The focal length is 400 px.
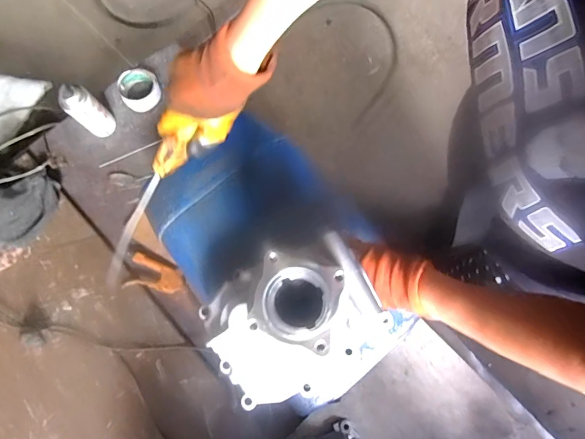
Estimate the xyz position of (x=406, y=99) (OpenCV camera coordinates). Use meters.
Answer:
(0.427, -0.449, 1.495)

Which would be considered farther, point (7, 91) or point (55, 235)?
point (7, 91)

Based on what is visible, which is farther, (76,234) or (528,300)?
(76,234)

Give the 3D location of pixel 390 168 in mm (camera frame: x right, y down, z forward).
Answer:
(365, -192, 1496)

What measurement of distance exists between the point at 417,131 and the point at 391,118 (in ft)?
0.356

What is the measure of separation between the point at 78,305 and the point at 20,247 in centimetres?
18.3

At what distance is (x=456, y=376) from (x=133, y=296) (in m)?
0.662

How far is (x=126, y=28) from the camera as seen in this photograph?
1494 millimetres

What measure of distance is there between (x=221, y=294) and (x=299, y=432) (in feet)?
1.281

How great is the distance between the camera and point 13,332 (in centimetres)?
80.4

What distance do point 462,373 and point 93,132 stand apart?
92.7cm

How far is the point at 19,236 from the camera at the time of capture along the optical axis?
832 mm

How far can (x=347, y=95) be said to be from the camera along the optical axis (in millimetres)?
1469

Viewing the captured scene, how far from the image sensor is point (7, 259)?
84.4cm

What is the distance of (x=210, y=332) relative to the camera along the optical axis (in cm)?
51.2

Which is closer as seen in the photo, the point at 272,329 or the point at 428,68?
the point at 272,329

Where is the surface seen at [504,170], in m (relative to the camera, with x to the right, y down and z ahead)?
(0.129, -0.030, 0.242)

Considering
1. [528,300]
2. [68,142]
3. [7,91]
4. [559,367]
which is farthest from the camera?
[7,91]

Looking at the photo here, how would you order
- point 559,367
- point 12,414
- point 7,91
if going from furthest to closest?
point 7,91, point 12,414, point 559,367

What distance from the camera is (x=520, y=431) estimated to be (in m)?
0.736

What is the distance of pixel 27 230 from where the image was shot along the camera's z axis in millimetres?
839

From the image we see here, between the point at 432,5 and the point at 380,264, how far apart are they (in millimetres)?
1315

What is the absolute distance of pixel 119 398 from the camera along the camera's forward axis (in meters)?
0.781
